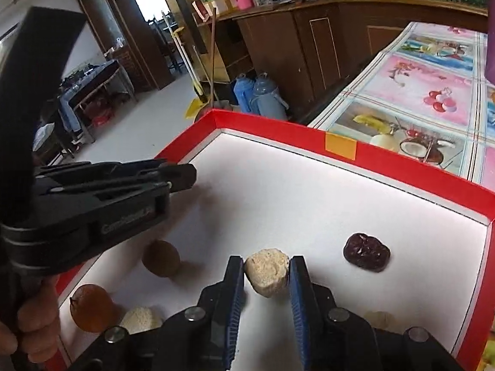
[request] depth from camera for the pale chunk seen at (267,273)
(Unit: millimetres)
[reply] It's roughly 117 mm from the lens.
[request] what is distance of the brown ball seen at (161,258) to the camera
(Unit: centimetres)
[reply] It's about 15.6 cm away.
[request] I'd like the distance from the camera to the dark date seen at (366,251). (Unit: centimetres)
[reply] 13.3 cm or so.
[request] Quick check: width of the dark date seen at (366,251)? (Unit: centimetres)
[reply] Around 1.9 cm, I'd say.
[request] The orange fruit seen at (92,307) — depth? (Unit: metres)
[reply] Approximately 0.137 m.
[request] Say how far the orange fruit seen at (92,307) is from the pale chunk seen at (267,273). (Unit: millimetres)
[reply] Best guess: 123 mm.
